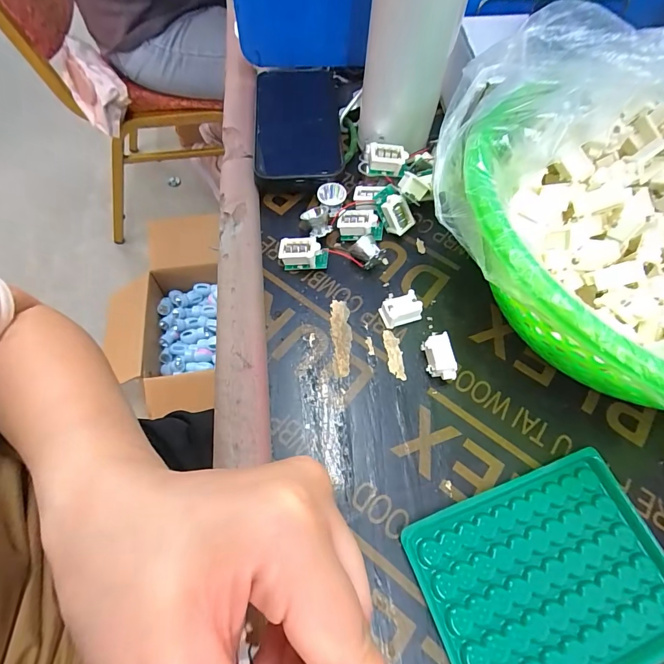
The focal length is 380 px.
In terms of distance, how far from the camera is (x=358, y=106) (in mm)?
353

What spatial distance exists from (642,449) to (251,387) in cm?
24.4

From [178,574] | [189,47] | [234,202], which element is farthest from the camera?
[189,47]

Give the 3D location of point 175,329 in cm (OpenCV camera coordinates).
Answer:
(-39.0, -0.7, 93.6)

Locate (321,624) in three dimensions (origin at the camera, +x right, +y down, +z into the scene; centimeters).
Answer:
(-0.3, 7.7, 9.9)

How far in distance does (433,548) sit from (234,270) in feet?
0.708

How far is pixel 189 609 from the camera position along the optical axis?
0.309ft

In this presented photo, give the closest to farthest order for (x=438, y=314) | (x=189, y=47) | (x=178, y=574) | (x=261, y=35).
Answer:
(x=178, y=574), (x=438, y=314), (x=261, y=35), (x=189, y=47)

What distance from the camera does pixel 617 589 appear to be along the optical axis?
195mm

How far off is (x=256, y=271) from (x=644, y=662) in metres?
0.302

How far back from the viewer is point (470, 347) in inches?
10.33

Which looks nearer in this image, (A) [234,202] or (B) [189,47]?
(A) [234,202]

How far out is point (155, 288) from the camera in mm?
945

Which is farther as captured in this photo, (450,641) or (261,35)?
(261,35)

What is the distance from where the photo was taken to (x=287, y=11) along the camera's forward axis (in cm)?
39.5

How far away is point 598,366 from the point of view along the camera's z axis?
18.9 cm

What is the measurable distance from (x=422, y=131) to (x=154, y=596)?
35.2cm

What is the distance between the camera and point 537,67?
0.195m

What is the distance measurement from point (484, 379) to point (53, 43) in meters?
1.067

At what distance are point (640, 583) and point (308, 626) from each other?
0.201 m

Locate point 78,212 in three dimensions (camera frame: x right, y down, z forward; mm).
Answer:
(-881, -415, 1305)

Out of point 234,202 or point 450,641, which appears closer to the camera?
point 450,641

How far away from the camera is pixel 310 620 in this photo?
99mm
